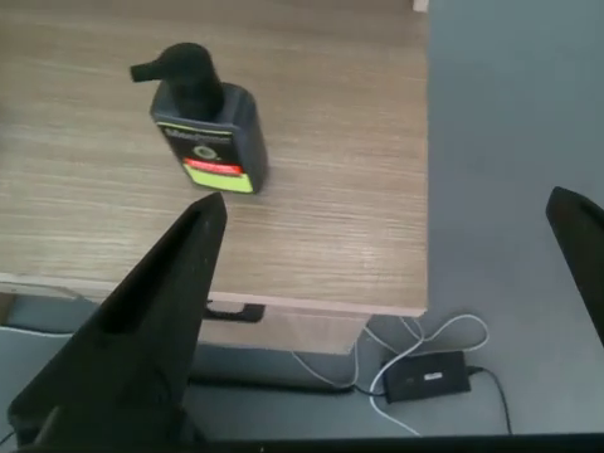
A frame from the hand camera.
- Do you know how wide the bottle at (204,112) is? Use a full sentence.
- In reality, the bottle at (204,112) is 0.070 metres wide.
